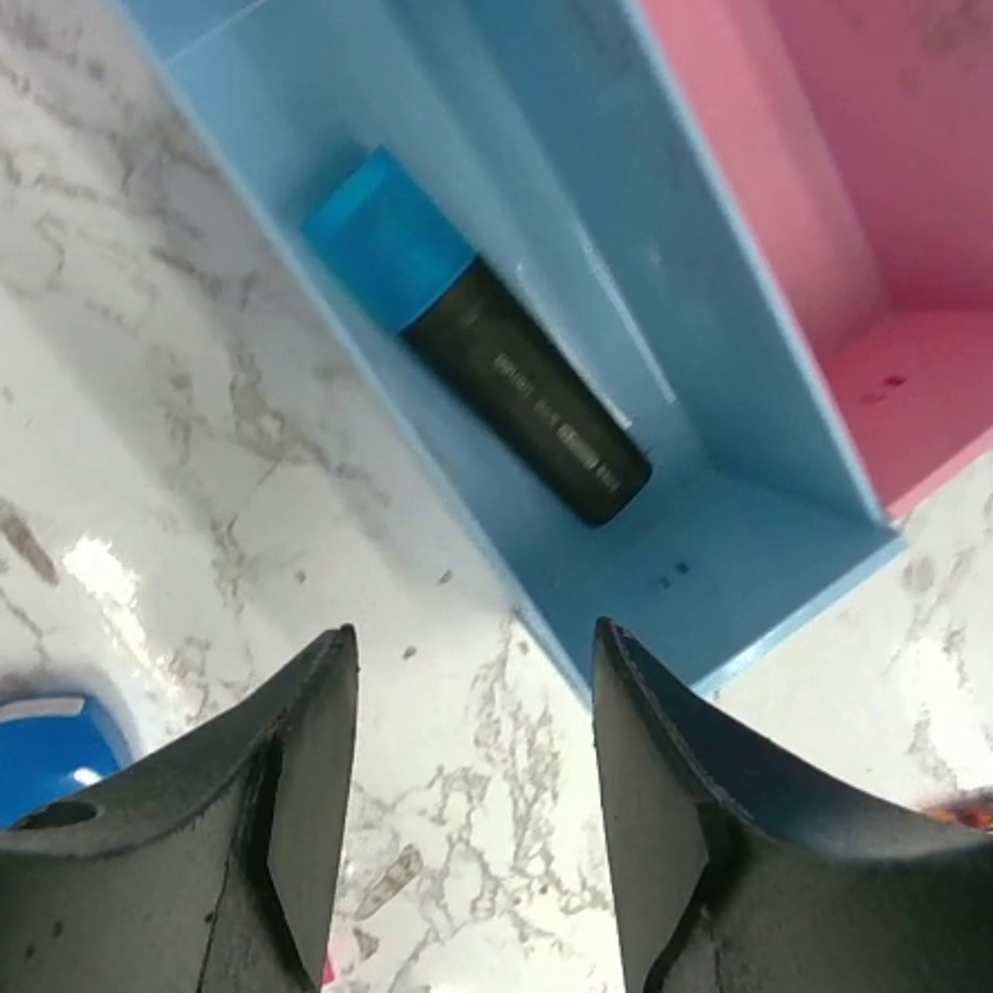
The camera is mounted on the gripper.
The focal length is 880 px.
Input: Find the depth of the blue cap located at column 384, row 236. Measure in centimeters. Roughly is fine. Tell me briefly.
Output: I'd estimate 19 cm.
Input: Do we move right or left to line up with the blue cap located at column 384, row 236? Tell me briefly.
Output: Left!
